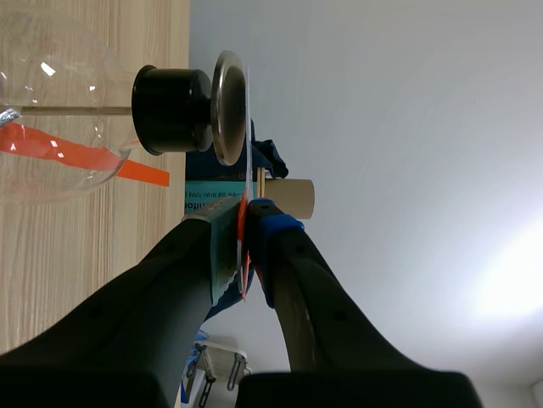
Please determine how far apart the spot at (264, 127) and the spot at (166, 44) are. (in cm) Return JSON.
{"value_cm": 68}

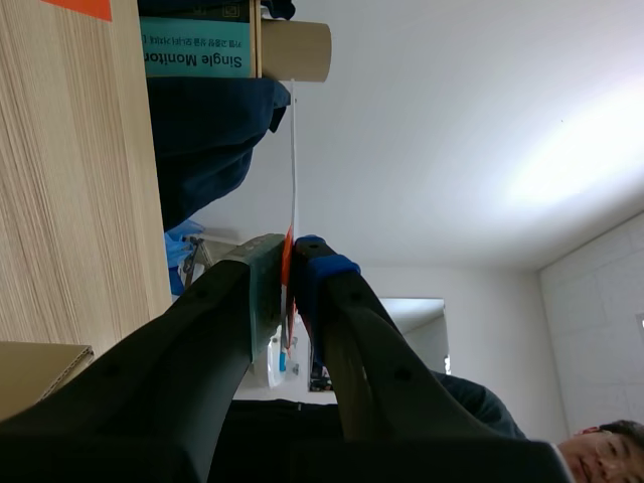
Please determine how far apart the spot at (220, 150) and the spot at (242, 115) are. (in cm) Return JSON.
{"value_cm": 6}

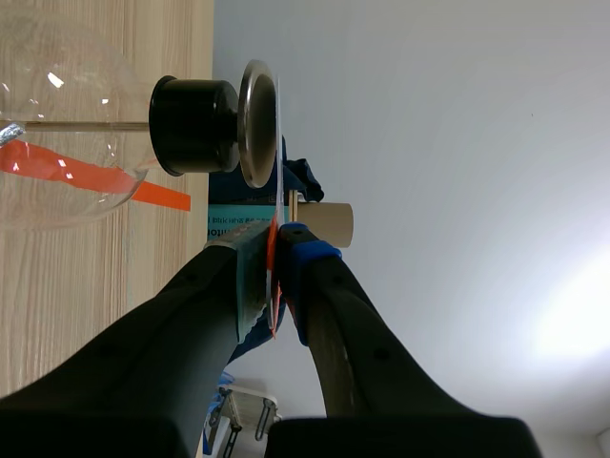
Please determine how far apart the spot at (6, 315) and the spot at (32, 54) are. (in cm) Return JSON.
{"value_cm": 15}

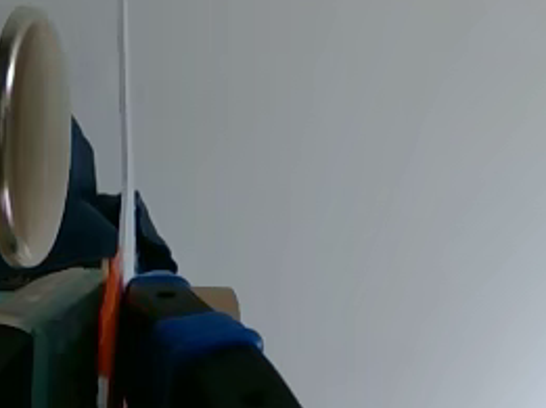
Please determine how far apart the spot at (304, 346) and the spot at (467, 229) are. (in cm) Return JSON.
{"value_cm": 31}

